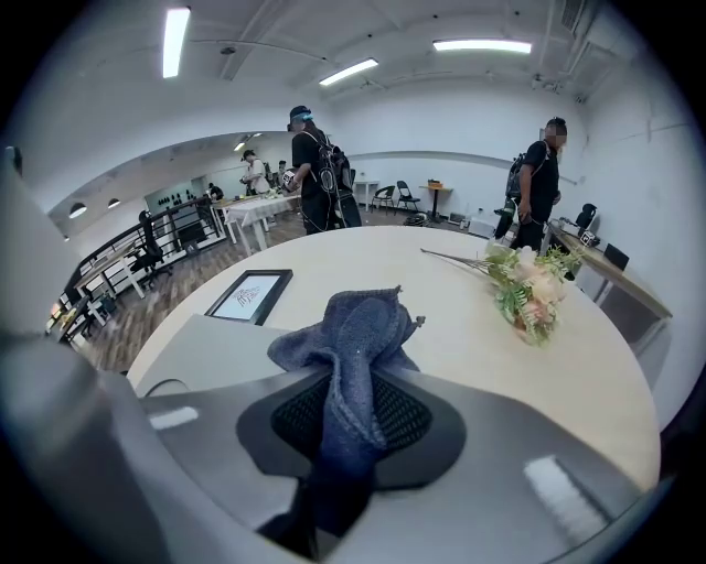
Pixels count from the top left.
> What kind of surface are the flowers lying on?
A pale, rounded tabletop
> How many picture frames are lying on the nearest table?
There is one picture frame on the nearest table.
> Estimate how far point (296, 274) lies from point (218, 250) in the physical scene. Give it in centimetres.
324.7 centimeters
> Tell me how far into the scene point (218, 250) sits, measured from the camera. Give it in centimetres.
253.3 centimeters
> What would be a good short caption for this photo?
Gripper holding a dark blue cloth in a busy workroom
